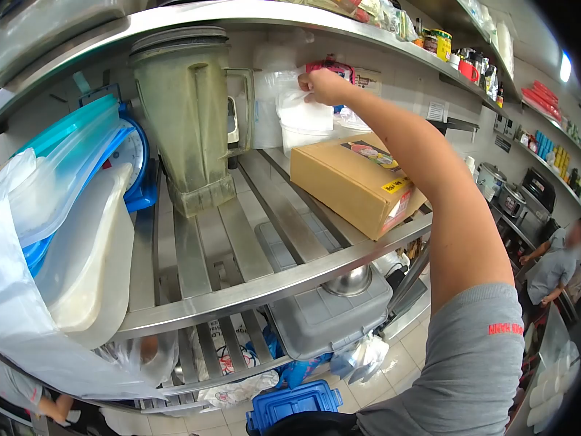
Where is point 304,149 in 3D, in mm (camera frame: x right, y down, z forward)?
(26, -122, 387)

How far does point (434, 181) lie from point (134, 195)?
0.493 meters

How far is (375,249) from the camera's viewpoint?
319 millimetres

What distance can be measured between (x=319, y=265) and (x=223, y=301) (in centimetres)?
12.8

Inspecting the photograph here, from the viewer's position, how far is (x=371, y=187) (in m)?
0.301

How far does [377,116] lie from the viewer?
1.048ft

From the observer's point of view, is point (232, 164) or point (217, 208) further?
point (232, 164)

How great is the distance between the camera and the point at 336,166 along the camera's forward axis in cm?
34.0

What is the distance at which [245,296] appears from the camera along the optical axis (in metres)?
0.241

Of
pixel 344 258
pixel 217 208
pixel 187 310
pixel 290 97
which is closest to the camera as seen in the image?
pixel 187 310

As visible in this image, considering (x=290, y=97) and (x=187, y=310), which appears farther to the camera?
(x=290, y=97)

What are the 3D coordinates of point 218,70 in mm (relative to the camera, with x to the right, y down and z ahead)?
(-89, -196, 237)

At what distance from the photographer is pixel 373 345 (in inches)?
29.68

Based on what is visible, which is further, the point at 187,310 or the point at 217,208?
the point at 217,208

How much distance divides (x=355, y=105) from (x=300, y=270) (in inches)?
11.91

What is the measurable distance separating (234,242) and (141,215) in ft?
0.634

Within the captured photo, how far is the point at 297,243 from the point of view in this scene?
31.3cm

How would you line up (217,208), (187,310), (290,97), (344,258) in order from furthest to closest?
(290,97) → (217,208) → (344,258) → (187,310)

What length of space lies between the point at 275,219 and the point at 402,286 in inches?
20.93

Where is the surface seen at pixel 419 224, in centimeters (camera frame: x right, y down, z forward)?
(24.2, 0.9, 36.9)

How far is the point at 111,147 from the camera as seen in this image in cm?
22.0

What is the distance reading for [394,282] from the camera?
79.2cm

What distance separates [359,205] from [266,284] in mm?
172
